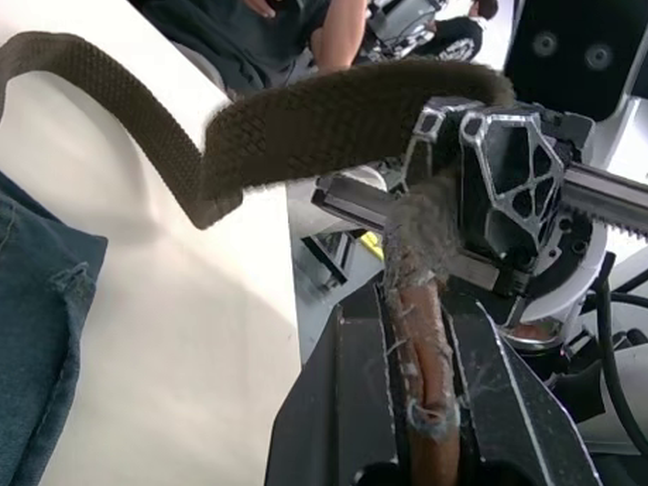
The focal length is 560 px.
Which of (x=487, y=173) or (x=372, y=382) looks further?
(x=487, y=173)

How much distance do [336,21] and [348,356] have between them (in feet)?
3.782

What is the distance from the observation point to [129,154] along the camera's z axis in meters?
0.369

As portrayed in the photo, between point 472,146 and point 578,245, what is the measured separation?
0.279ft

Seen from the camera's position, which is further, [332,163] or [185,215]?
[185,215]

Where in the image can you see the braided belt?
(328, 122)

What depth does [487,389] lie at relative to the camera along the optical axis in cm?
6.4

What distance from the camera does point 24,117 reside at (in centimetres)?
31.0

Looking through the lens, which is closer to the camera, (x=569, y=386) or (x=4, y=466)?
(x=4, y=466)

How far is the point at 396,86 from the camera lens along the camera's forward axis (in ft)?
0.437

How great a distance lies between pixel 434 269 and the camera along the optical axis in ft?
0.251

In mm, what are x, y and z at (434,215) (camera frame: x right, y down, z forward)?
(16, -4, 82)

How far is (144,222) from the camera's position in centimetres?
33.8

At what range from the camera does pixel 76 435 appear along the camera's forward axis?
0.707 feet

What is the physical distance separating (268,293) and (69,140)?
0.161m

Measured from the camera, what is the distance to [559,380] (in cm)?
30.5

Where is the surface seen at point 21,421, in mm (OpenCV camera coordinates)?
(-101, 60, 189)

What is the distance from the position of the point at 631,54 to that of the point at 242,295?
0.893 ft
